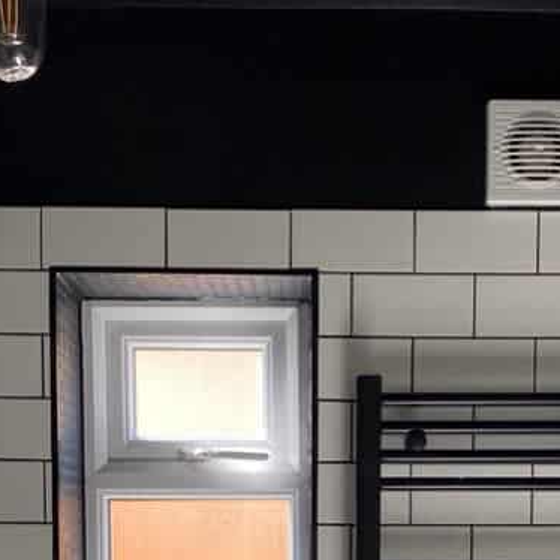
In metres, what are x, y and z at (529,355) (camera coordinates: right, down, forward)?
(0.45, 0.14, 2.32)

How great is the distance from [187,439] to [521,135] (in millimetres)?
909

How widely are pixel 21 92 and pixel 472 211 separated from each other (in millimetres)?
845

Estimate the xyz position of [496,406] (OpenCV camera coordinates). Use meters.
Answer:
(0.39, 0.23, 2.30)

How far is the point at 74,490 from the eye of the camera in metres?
2.50

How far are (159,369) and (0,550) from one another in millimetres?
497

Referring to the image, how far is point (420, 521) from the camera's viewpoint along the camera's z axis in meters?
2.31

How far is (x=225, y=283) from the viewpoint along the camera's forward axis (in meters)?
2.45

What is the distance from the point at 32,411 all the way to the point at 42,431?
43mm

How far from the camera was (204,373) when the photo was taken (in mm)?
2643

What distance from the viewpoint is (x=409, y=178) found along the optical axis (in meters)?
2.36

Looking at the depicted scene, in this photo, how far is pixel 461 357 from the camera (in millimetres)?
2329

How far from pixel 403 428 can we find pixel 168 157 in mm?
651

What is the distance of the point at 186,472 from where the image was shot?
259cm

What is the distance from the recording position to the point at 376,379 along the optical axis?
2.23 m

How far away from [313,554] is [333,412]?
26 centimetres

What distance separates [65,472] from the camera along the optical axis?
2.42 meters

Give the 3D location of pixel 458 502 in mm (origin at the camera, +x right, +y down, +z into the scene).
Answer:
(324, 403, 2311)
